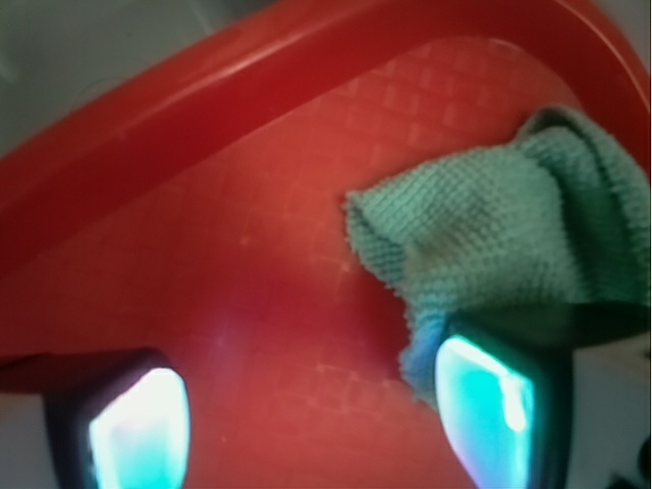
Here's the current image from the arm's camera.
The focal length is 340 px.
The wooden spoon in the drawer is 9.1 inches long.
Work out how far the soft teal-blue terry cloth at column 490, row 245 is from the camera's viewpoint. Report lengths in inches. 2.5 inches
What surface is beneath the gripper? A red plastic tray.
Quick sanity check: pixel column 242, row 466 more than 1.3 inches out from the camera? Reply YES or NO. YES
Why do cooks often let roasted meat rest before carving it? Resting helps the meat keep more of its juices when it is cut.
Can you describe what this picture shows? A robot gripper with two glowing fingertips is above a red tray that holds a crumpled green cloth.
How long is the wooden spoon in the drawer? The wooden spoon is 9.1 inches long.
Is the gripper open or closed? It is open.
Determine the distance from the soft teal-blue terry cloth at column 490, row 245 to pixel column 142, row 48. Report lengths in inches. 6.2 inches
